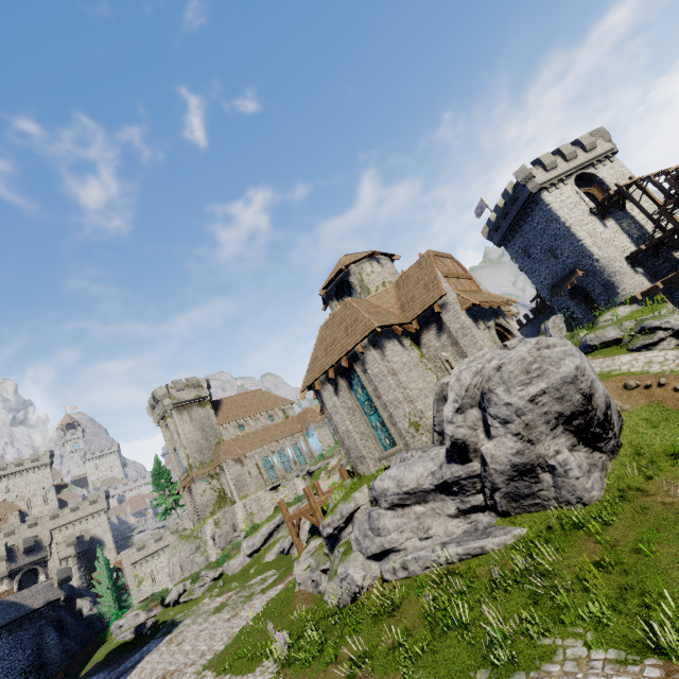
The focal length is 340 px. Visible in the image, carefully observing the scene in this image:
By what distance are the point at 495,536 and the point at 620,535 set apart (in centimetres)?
344

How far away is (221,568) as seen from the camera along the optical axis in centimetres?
3653

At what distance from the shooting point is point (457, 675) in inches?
308

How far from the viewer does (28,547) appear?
45750 millimetres

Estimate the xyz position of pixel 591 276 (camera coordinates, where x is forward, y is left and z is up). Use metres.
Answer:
(34.53, -25.63, 6.42)

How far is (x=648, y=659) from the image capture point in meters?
5.98

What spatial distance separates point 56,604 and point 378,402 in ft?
178

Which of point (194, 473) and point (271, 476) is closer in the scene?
point (194, 473)

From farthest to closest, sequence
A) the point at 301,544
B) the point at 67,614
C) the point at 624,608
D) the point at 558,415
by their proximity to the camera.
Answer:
1. the point at 67,614
2. the point at 301,544
3. the point at 558,415
4. the point at 624,608

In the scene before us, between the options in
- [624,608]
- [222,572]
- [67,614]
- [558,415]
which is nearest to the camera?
[624,608]

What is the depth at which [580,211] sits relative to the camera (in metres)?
34.5

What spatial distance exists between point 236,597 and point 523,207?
47231mm

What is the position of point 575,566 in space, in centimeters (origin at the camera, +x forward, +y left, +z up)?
(834, -580, -556)

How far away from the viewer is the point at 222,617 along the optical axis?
78.3ft

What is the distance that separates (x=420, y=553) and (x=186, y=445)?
1787 inches

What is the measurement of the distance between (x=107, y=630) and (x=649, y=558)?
53.1 metres

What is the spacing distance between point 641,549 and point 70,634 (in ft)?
198

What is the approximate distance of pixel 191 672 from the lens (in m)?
16.8

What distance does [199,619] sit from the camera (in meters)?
27.3

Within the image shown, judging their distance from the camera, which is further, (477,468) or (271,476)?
(271,476)

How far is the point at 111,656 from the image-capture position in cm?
3319

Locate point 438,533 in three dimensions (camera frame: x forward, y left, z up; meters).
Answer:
(12.52, -3.66, -7.14)

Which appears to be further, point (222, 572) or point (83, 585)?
point (83, 585)
